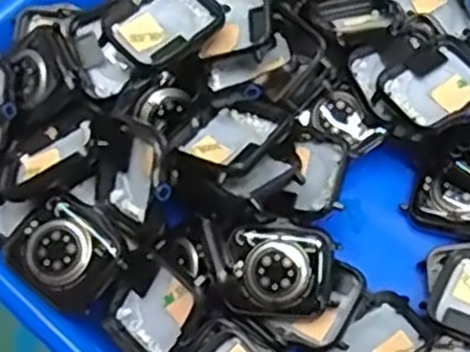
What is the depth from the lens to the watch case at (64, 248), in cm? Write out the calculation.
Edges: (28, 215), (109, 288)
True size across the view ≈ 4.2 cm
Apparent size = √((109 - 28)² + (288 - 215)²) = 109 px
Focal length ≈ 730 px
Depth = focal length × true size / apparent size = 730 × 4.2 / 109 = 28.1 cm
